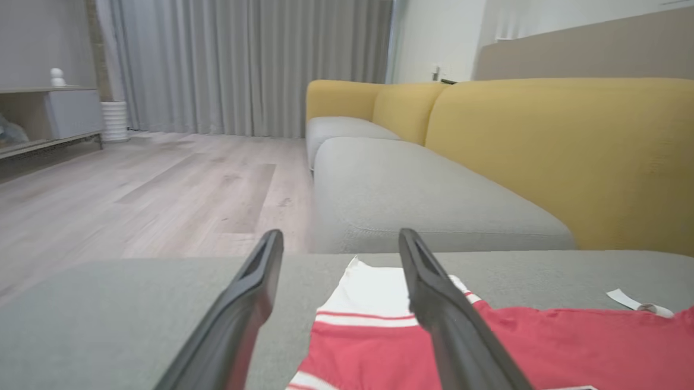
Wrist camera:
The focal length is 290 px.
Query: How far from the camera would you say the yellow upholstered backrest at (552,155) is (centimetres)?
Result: 80.5 cm.
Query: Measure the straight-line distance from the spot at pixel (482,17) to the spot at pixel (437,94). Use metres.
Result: 0.526 m.
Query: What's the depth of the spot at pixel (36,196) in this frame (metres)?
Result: 1.345 m.
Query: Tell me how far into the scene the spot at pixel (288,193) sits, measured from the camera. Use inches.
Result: 66.4 in.
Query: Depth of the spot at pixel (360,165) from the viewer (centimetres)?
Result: 94.5 cm.
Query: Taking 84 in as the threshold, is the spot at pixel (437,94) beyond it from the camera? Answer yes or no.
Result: No.
